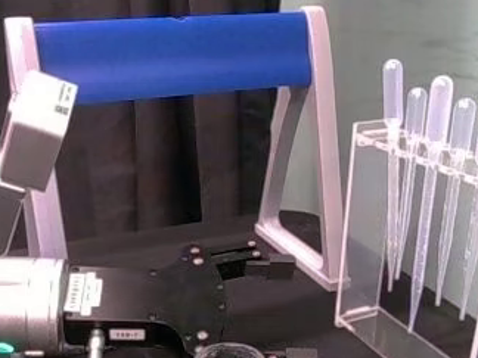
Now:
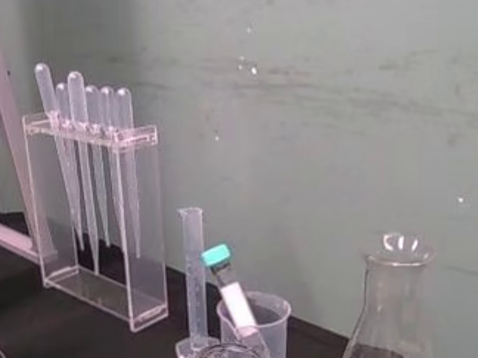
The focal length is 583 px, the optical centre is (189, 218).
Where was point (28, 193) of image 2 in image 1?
[336, 209]
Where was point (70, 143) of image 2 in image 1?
[410, 165]
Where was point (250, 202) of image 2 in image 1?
out of view
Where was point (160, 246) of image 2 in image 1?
out of view
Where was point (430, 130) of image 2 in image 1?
out of view
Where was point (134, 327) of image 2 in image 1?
out of view
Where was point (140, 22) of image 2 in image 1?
out of view
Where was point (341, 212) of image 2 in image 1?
out of view
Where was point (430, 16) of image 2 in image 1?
out of view
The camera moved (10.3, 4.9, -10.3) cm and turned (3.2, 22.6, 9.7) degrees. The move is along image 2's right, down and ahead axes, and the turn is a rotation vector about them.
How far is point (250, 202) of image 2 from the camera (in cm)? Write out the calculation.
Same point in image 1: out of view, so can't triangulate
Depth ≈ 96.6 cm
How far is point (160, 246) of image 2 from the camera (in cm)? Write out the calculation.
Same point in image 1: out of view, so can't triangulate
Depth ≈ 57.1 cm
